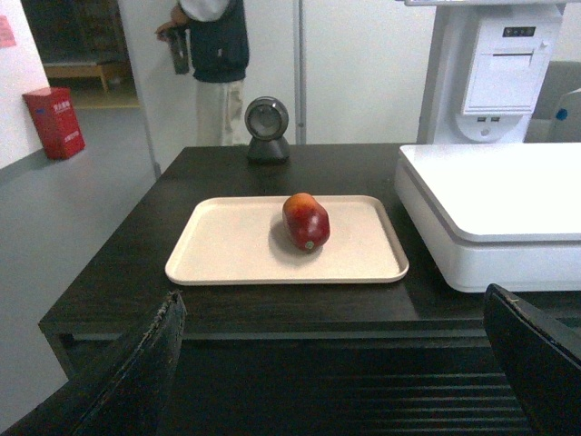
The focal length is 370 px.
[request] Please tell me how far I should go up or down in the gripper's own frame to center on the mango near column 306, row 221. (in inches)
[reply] down 6.5 inches
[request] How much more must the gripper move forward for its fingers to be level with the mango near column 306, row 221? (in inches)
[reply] ~13.2 inches
